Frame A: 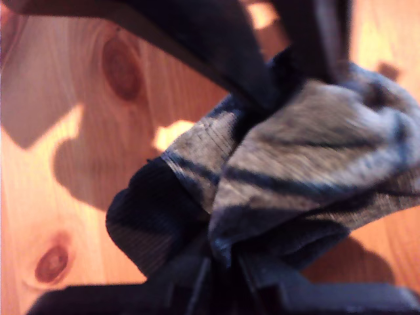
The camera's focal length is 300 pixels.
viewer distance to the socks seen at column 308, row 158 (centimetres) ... 8.7
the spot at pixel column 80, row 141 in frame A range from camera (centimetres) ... 15.9
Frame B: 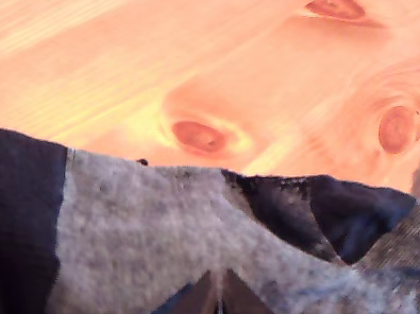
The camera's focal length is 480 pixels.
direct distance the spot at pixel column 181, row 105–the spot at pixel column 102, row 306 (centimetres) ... 10.0
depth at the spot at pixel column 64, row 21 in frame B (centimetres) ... 21.4
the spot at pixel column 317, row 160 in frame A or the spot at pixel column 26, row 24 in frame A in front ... spot at pixel column 317, row 160 in frame A
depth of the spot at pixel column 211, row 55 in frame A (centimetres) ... 9.1
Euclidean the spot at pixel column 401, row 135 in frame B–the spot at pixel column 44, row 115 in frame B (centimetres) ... 17.3
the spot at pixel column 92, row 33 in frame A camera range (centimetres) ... 15.7
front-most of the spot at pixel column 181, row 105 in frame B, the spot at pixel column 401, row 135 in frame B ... spot at pixel column 181, row 105 in frame B
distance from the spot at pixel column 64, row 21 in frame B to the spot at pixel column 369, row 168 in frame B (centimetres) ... 15.5
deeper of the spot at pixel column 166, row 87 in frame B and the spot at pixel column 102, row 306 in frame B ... spot at pixel column 166, row 87 in frame B
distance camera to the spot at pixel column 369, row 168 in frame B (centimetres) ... 23.1
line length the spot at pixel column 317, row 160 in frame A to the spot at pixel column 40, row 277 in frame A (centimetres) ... 16.2
